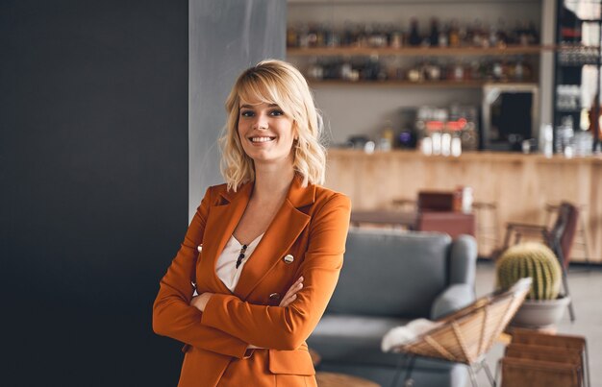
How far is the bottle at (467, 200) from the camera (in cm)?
766.4
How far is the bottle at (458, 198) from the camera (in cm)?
753.9
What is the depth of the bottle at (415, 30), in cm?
1095.3
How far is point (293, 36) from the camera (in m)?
11.45
